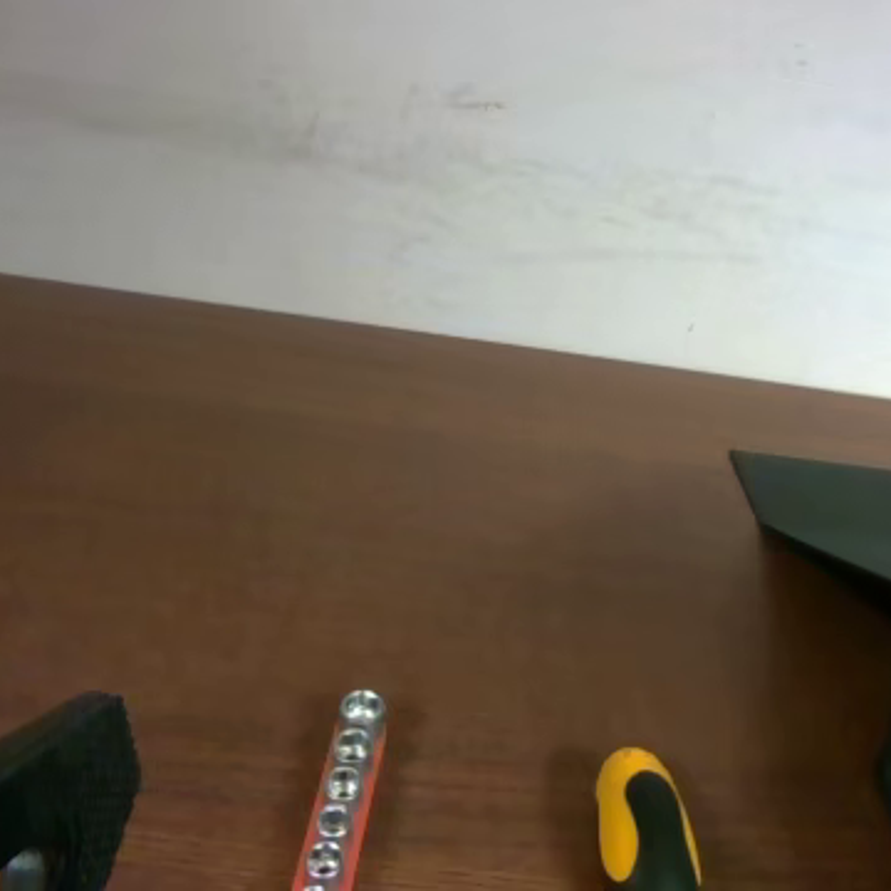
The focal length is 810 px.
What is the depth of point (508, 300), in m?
0.617
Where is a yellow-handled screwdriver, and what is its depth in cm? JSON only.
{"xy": [647, 830], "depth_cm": 24.3}
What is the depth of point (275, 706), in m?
0.299
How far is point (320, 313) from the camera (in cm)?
62.1
